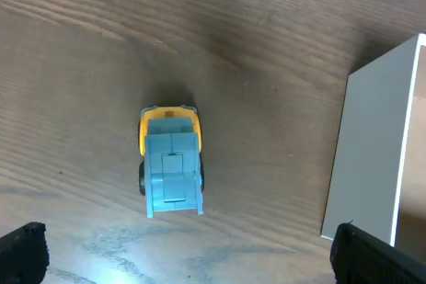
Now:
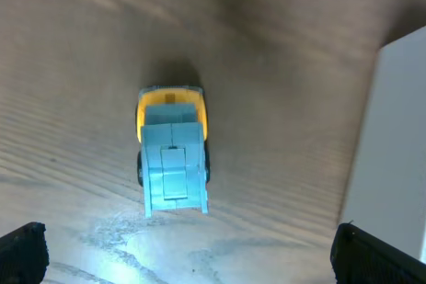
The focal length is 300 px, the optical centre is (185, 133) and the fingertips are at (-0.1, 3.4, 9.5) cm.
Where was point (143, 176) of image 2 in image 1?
[146, 181]
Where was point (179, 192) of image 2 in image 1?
[178, 195]
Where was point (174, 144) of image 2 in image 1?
[173, 151]
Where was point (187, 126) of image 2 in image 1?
[185, 135]
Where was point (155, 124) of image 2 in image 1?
[157, 134]
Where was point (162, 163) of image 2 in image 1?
[162, 168]
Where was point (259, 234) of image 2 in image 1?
[250, 241]
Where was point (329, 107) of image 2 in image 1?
[308, 126]
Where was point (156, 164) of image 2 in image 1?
[158, 170]
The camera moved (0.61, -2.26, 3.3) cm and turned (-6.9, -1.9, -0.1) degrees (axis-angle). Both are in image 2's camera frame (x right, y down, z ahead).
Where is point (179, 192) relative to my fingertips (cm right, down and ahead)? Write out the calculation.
Match in image 1: (178, 195)
Lens distortion: small
Corrected for the turn = (178, 195) rotated by (6.9, 1.9, 0.1) degrees = (188, 158)
Shift in y = 158 - 192 = -34 px
Pixels from centre = 158 - 133 = 25 px
Depth = (focal length * move down - pixels from centre * move ahead) / shift = (300 * (-2.26) - 25 * 3.3) / (-34) = (-678 - 82.5) / (-34) = -760.5 / (-34) = 22.4 cm
Right of the camera = (x - centre x) * depth / focal length = (179 - 185) * 22.4 / 300 = -0.4 cm
Down from the camera = (y - centre y) * depth / focal length = (192 - 133) * 22.4 / 300 = 4.4 cm
From the fingertips = (right, down, depth) - fingertips = (-0.4, 4.4, 22.4) - (-0.1, 3.4, 9.5) = (-0.3, 1.0, 12.9) cm
Between the fingers? no
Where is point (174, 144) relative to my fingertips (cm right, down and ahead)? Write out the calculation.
Match in image 1: (173, 151)
Lens distortion: small
Corrected for the turn = (173, 151) rotated by (6.9, 1.9, 0.1) degrees = (183, 115)
Shift in y = 115 - 144 = -29 px
Pixels from centre = 115 - 133 = -18 px
Depth = (focal length * move down - pixels from centre * move ahead) / shift = (300 * (-2.26) - (-18) * 3.3) / (-29) = (-678 - (-59.4)) / (-29) = -618.6 / (-29) = 21.3 cm
Right of the camera = (x - centre x) * depth / focal length = (174 - 185) * 21.3 / 300 = -0.8 cm
Down from the camera = (y - centre y) * depth / focal length = (144 - 133) * 21.3 / 300 = 0.8 cm
From the fingertips = (right, down, depth) - fingertips = (-0.8, 0.8, 21.3) - (-0.1, 3.4, 9.5) = (-0.7, -2.6, 11.8) cm
Between the fingers? no
